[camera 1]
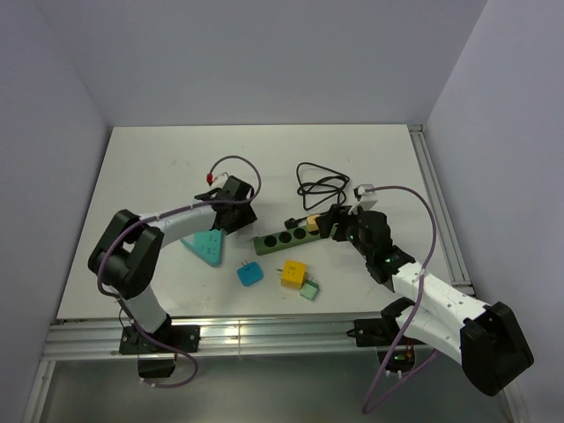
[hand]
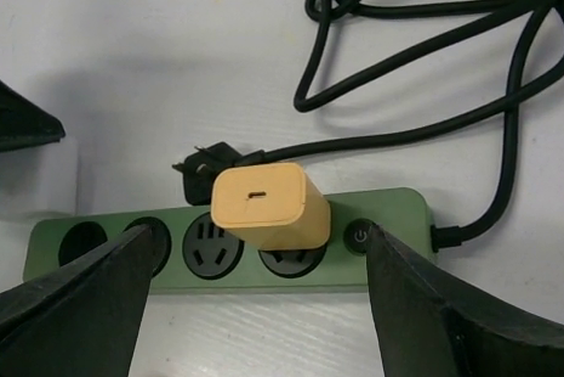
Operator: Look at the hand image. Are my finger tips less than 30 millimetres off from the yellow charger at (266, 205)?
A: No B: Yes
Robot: A
